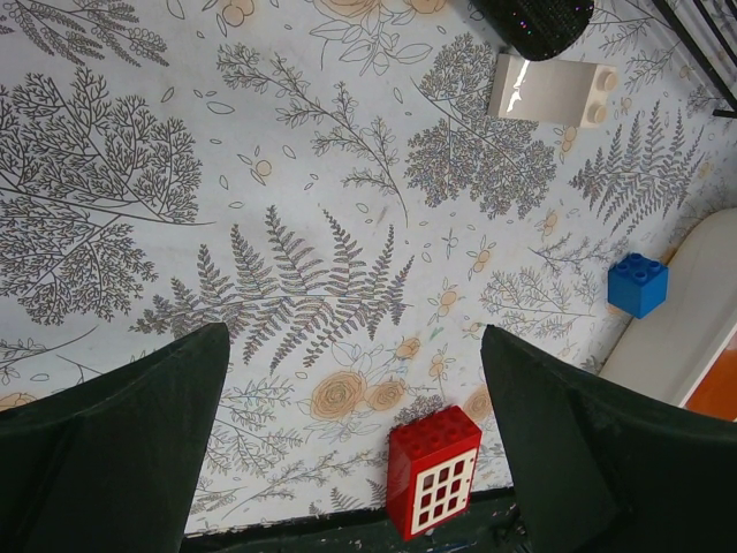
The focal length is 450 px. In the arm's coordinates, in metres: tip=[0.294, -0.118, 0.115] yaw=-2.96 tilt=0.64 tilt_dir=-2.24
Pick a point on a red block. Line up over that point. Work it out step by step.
Red block: at (433, 449)
Where the gripper would land: (262, 238)
Error right in the image ~ 0.101 m
Error up in the image ~ -0.174 m
Image right, in the arm's axes = (cos(yaw), sin(yaw)) = (cos(-2.96), sin(-2.96)) = (-0.984, -0.181)
Image up, in the arm's axes = (-sin(yaw), cos(yaw)) = (0.181, -0.984)
Move = error right * image right + error up * image up = 0.101 * (-0.984, -0.181) + (-0.174) * (0.181, -0.984) = (-0.131, 0.153) m
Goal = tip + move = (0.294, -0.118) + (-0.131, 0.153) = (0.163, 0.035) m
Distance to move = sqrt((-0.131)**2 + 0.153**2) = 0.201 m
Lined up before moving (within 0.02 m)? 0.201 >= 0.02, so no
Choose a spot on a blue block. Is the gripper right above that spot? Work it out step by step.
Blue block: at (638, 279)
Where the gripper would land: (262, 238)
Error right in the image ~ 0.294 m
Error up in the image ~ -0.079 m
Image right, in the arm's axes = (cos(yaw), sin(yaw)) = (cos(-2.96), sin(-2.96)) = (-0.984, -0.181)
Image up, in the arm's axes = (-sin(yaw), cos(yaw)) = (0.181, -0.984)
Move = error right * image right + error up * image up = 0.294 * (-0.984, -0.181) + (-0.079) * (0.181, -0.984) = (-0.304, 0.025) m
Goal = tip + move = (0.294, -0.118) + (-0.304, 0.025) = (-0.010, -0.093) m
Distance to move = sqrt((-0.304)**2 + 0.025**2) = 0.305 m
Lined up (within 0.02 m)? 0.305 >= 0.02, so no
